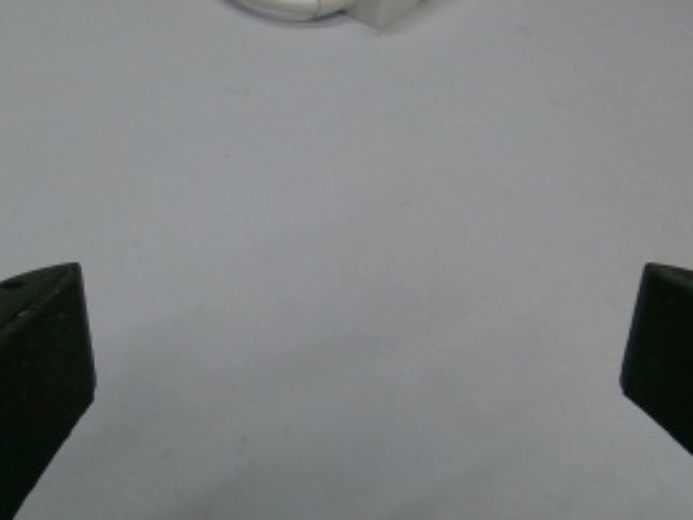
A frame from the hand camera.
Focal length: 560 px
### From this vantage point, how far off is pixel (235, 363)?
14.1 cm from the camera.

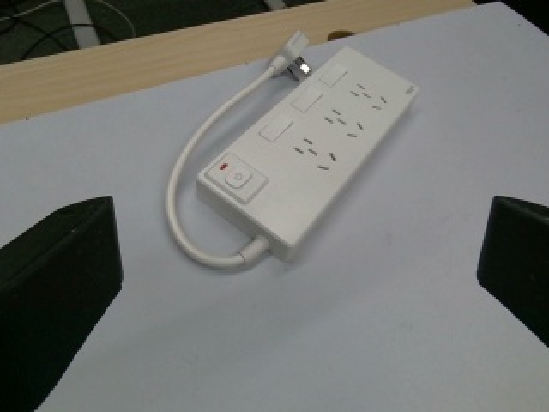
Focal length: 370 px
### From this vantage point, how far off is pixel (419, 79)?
38.9 cm from the camera.

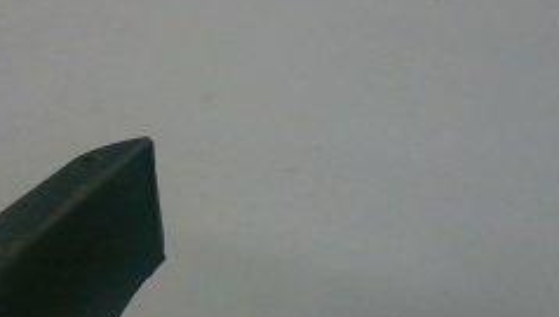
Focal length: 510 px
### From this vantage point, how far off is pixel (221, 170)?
19.7 cm from the camera.

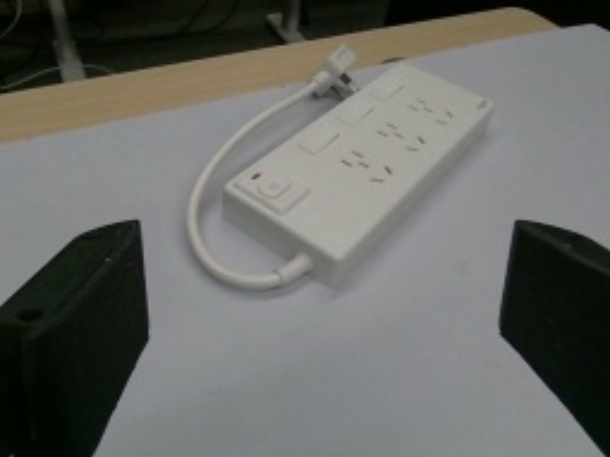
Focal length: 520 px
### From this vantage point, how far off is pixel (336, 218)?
29.4 cm from the camera.

